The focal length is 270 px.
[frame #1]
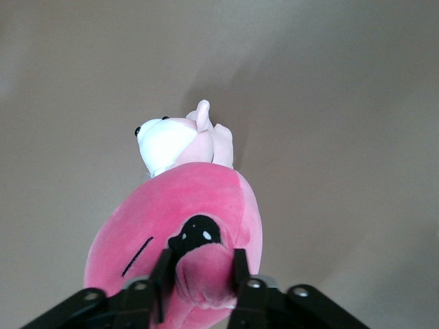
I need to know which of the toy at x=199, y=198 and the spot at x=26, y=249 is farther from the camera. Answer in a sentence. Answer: Ranking the toy at x=199, y=198 and the spot at x=26, y=249 by depth, the farther comes out as the spot at x=26, y=249.
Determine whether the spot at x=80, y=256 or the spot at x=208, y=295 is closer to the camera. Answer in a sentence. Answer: Of the spot at x=80, y=256 and the spot at x=208, y=295, the one in front from the camera's view is the spot at x=208, y=295.
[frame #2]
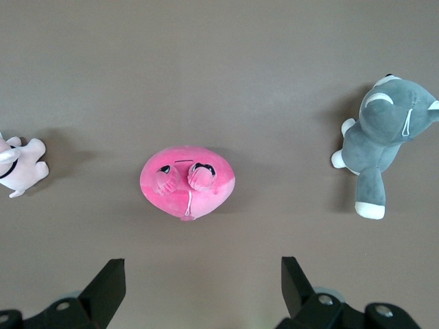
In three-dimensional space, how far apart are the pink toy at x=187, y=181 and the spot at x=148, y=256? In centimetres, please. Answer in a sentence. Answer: The real-world distance between the pink toy at x=187, y=181 and the spot at x=148, y=256 is approximately 29.6 centimetres.
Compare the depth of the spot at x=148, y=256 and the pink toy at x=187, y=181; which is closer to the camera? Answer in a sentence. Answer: The spot at x=148, y=256 and the pink toy at x=187, y=181 differ in depth, and the closer of them is the pink toy at x=187, y=181.
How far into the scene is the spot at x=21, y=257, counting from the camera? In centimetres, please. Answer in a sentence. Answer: From the viewpoint of this photo, the spot at x=21, y=257 is 67.0 centimetres away.
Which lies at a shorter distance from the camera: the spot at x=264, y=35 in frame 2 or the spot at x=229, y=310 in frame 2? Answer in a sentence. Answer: Comparing how far the spot at x=264, y=35 in frame 2 and the spot at x=229, y=310 in frame 2 are from the camera, the nearer is the spot at x=264, y=35 in frame 2.
